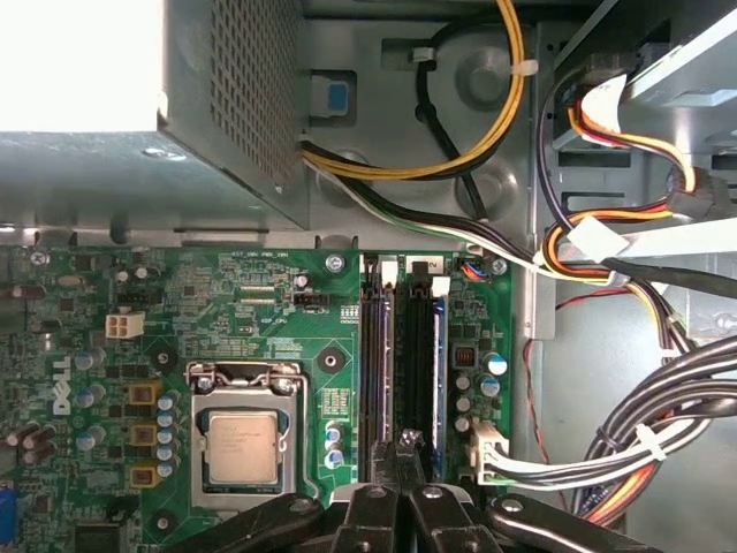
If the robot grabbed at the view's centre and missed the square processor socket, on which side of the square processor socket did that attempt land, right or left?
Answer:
right
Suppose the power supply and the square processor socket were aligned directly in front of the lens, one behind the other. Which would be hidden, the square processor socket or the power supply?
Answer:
the square processor socket
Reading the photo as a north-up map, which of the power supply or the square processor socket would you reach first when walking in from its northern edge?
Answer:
the power supply
